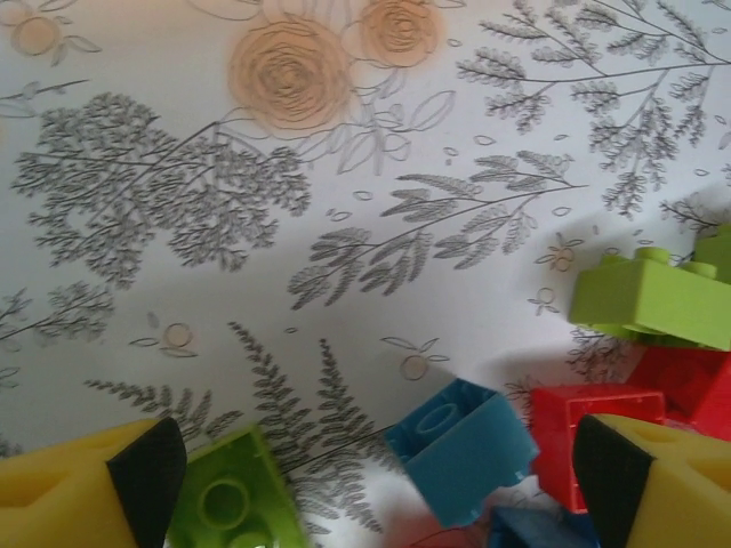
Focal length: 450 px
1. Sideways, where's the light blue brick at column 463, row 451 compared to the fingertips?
Right by 0.9 inches.
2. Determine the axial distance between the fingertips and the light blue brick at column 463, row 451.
0.4 inches.
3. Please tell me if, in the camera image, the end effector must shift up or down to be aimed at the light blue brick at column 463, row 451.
Down.
